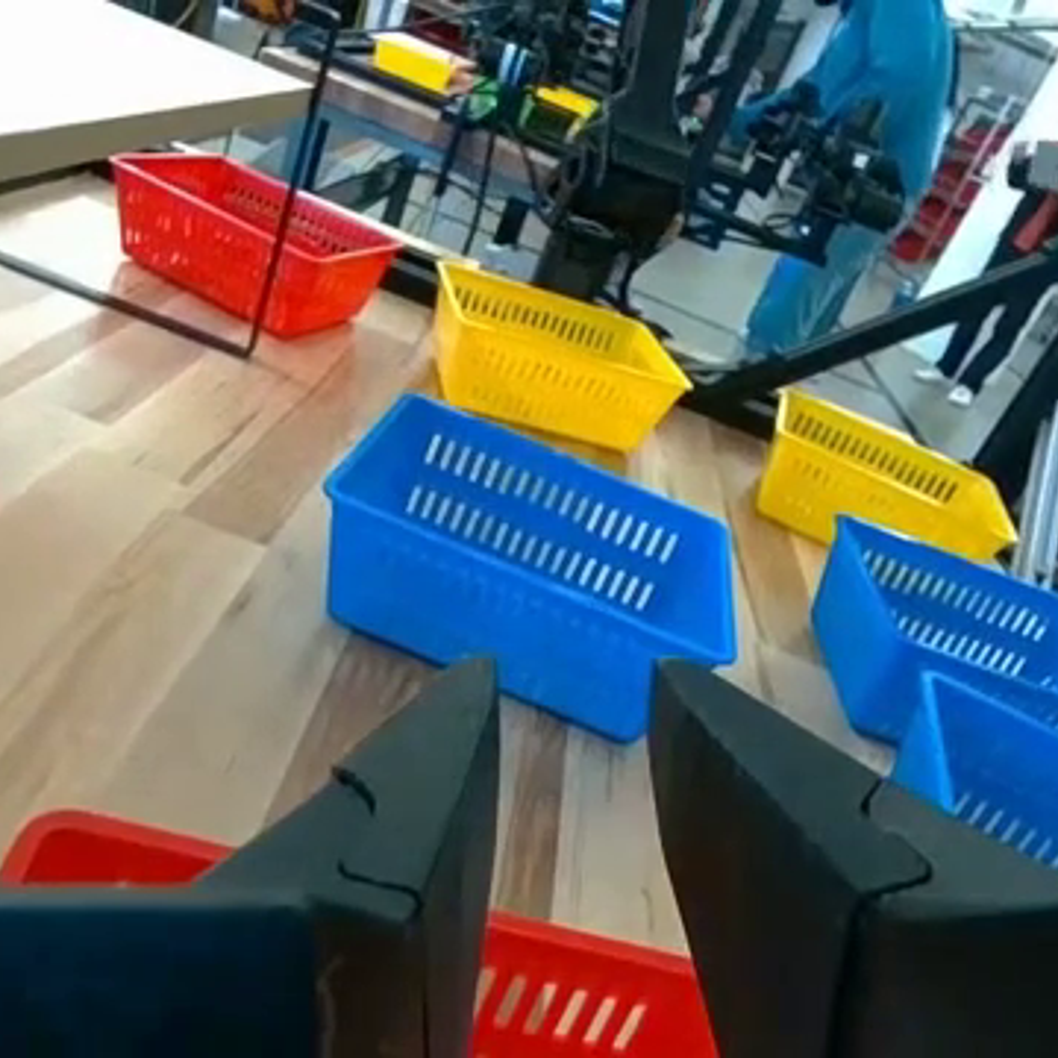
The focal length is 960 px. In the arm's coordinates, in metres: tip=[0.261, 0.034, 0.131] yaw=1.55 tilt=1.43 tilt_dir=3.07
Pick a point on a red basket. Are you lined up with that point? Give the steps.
Red basket: pixel (586, 994)
Where the gripper would land if lowered straight down: below the picture
Error right in the picture ≈ 0.049 m
Error up in the picture ≈ 0.049 m
Picture right, in the arm's axes = (cos(yaw), sin(yaw)) = (cos(1.55), sin(1.55)) = (0.021, 1.000)
Picture up, in the arm's axes = (-sin(yaw), cos(yaw)) = (-1.000, 0.021)
Move = error right * picture right + error up * picture up = 0.049 * (0.021, 1.000) + 0.049 * (-1.000, 0.021) = (-0.048, 0.050) m
Goal = tip + move = (0.261, 0.034) + (-0.048, 0.050) = (0.213, 0.084) m
Distance to move = sqrt((-0.048)^2 + 0.050^2) = 0.069 m
Lined up (within 0.02 m)? 0.069 >= 0.02, so no
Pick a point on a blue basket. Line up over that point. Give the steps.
Blue basket: pixel (624, 577)
Where the gripper would land if lowered straight down: below the picture
Error right in the picture ≈ 0.094 m
Error up in the picture ≈ 0.287 m
Picture right, in the arm's axes = (cos(yaw), sin(yaw)) = (cos(1.55), sin(1.55)) = (0.021, 1.000)
Picture up, in the arm's axes = (-sin(yaw), cos(yaw)) = (-1.000, 0.021)
Move = error right * picture right + error up * picture up = 0.094 * (0.021, 1.000) + 0.287 * (-1.000, 0.021) = (-0.285, 0.100) m
Goal = tip + move = (0.261, 0.034) + (-0.285, 0.100) = (-0.024, 0.134) m
Distance to move = sqrt((-0.285)^2 + 0.100^2) = 0.302 m
Already lined up (within 0.02 m)? 0.302 >= 0.02, so no
